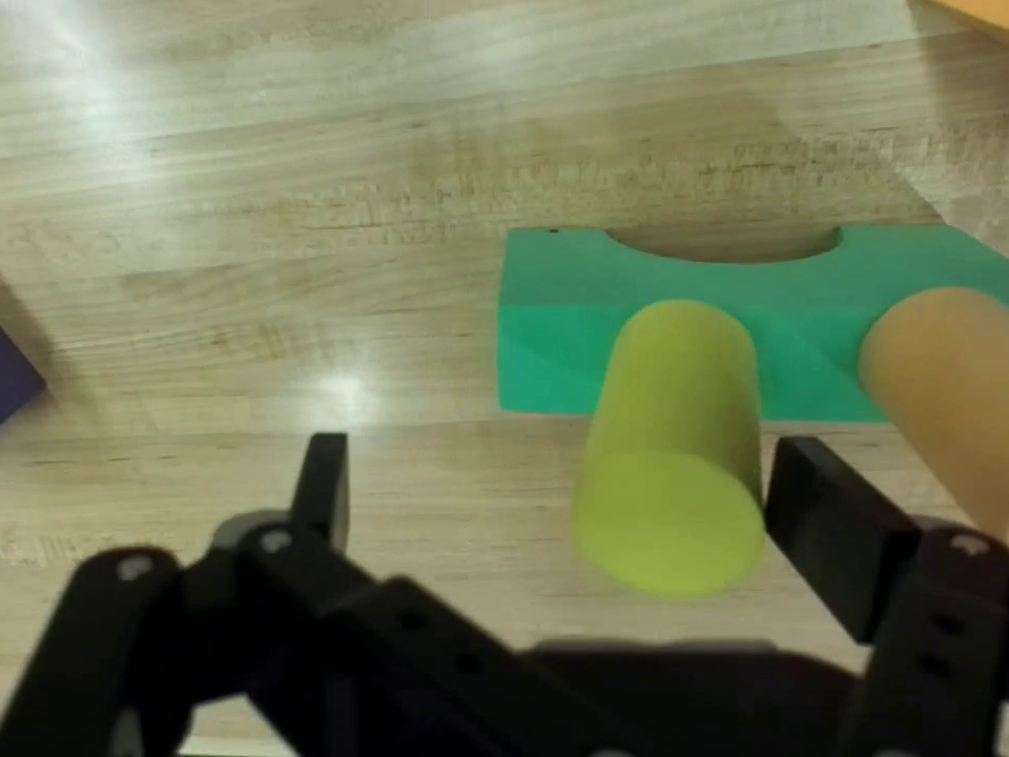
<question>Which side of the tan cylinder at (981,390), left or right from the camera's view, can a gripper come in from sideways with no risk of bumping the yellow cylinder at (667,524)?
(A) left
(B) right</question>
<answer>B</answer>
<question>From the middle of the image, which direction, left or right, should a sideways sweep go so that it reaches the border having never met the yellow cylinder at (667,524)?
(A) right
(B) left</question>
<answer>B</answer>
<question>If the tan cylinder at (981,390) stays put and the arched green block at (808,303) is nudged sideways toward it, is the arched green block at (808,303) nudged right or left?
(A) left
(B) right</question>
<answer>B</answer>
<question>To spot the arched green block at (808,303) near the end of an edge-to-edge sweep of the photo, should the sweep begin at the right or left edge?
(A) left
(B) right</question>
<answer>A</answer>
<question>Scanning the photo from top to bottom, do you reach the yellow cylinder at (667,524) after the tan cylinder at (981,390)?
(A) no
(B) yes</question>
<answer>B</answer>
